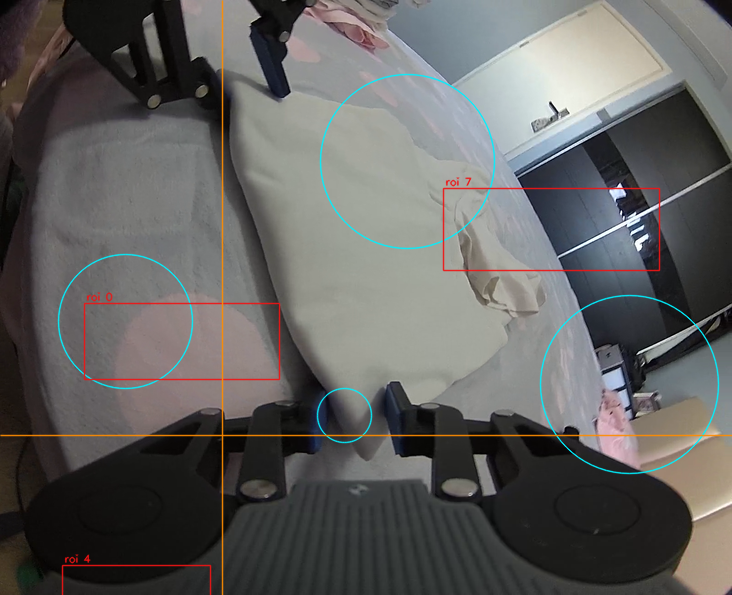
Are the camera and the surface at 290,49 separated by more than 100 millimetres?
Yes.

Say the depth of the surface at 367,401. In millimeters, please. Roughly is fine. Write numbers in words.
One hundred thirty-six millimetres.

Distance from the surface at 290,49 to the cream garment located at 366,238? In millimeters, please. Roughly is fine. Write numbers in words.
Two hundred fifty-one millimetres.

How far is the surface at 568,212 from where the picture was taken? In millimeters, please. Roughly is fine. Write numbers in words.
Two thousand eighty-five millimetres.

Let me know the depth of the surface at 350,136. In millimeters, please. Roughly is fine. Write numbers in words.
Two hundred twelve millimetres.

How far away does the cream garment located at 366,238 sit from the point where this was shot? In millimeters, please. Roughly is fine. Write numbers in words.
One hundred eighty-one millimetres.

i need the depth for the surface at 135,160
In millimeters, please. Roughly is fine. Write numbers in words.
One hundred nineteen millimetres.

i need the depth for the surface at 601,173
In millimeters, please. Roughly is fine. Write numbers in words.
One thousand eight hundred seventy-one millimetres.

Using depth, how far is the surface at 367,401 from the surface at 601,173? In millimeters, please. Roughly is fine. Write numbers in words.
Two thousand six hundred forty-three millimetres.

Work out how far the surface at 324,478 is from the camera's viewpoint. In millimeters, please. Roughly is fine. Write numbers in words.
One hundred thirty-two millimetres.

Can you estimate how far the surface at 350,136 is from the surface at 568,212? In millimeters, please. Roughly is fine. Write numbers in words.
Two thousand four hundred seventy-four millimetres.

